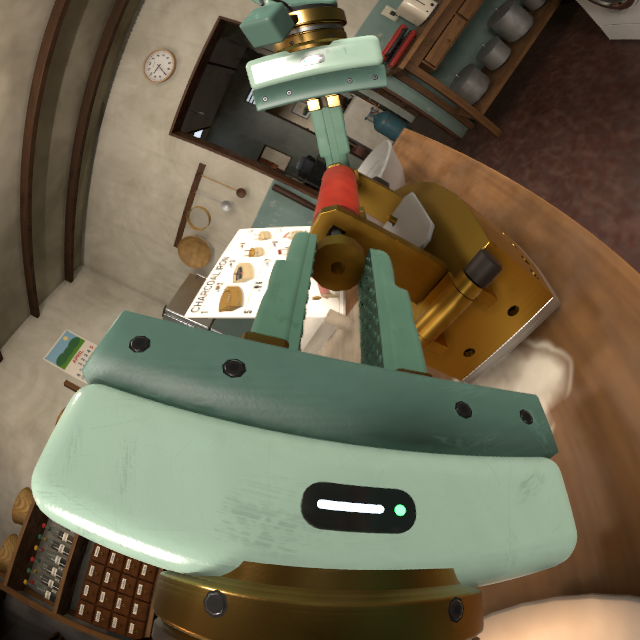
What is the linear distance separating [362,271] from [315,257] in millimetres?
22

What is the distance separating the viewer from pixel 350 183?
0.689 feet

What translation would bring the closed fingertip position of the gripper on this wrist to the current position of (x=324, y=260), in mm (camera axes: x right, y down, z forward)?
(-7, 2, -8)

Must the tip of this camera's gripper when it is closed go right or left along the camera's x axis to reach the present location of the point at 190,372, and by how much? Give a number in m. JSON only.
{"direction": "left", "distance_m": 0.033}

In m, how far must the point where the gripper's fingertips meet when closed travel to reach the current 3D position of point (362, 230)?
0.031

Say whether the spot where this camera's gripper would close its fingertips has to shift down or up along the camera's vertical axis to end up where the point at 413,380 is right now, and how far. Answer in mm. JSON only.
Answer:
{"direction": "down", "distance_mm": 42}

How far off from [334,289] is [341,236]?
2.6cm

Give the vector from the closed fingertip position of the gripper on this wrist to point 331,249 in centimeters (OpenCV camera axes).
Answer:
(-0.4, -0.2, -1.1)

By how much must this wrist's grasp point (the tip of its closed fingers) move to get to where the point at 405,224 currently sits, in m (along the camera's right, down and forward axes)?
(0.055, -0.043, 0.078)

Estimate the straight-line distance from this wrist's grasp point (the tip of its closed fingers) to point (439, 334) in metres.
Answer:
0.075

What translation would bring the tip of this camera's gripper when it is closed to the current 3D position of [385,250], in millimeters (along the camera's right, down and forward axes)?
(28, -10, 25)

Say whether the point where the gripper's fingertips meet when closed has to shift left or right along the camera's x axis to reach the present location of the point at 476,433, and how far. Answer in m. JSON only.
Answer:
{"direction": "right", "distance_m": 0.025}

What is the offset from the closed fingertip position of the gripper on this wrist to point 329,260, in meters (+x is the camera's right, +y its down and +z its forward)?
(-0.004, 0.002, -0.008)

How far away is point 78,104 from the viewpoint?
1606 millimetres

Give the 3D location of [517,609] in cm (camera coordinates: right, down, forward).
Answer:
(9.7, 14.3, 8.9)

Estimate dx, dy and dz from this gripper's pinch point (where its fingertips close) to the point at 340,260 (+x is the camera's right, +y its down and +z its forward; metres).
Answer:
(0.000, 0.002, -0.008)

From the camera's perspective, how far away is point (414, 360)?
0.093 m

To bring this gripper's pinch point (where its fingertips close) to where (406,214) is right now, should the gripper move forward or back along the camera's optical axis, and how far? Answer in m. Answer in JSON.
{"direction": "forward", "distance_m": 0.083}

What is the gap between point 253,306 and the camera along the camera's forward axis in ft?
1.933

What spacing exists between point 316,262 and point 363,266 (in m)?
0.021
